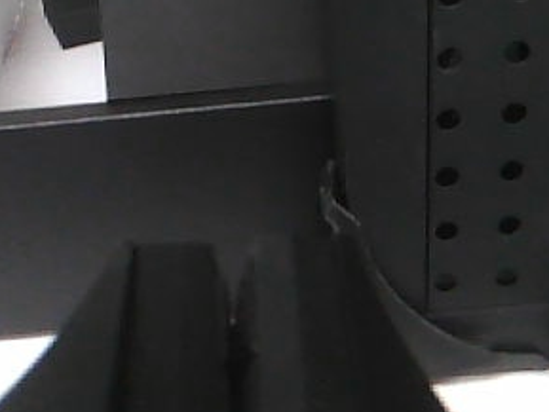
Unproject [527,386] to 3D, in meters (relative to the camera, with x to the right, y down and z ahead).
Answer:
(0.068, 0.048, 0.268)

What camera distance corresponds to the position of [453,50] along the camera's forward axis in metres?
0.22

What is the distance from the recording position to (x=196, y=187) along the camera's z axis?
269 millimetres

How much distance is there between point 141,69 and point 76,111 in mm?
22

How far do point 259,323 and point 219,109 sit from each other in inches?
6.49

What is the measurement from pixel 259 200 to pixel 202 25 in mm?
53

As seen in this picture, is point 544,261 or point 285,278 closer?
point 285,278

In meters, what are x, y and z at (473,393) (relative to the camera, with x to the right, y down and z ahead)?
(0.053, 0.050, 0.267)

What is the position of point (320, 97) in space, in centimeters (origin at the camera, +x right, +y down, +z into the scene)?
(1.3, -3.0, 25.9)

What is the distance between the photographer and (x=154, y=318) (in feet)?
0.33

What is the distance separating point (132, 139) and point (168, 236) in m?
0.03

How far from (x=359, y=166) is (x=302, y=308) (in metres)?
0.13

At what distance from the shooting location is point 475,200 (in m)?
0.24

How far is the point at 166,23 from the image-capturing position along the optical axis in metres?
0.26

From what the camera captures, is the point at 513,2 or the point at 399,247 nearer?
the point at 513,2

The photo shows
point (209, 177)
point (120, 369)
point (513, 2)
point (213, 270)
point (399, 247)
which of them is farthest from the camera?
point (209, 177)

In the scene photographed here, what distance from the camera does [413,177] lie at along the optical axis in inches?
9.24

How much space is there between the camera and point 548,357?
0.27 meters

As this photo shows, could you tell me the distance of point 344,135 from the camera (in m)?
0.23

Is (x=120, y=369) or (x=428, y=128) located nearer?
(x=120, y=369)

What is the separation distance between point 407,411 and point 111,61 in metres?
0.20

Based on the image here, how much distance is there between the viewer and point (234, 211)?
0.901ft

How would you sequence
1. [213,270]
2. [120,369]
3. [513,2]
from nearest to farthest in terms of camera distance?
[120,369], [213,270], [513,2]
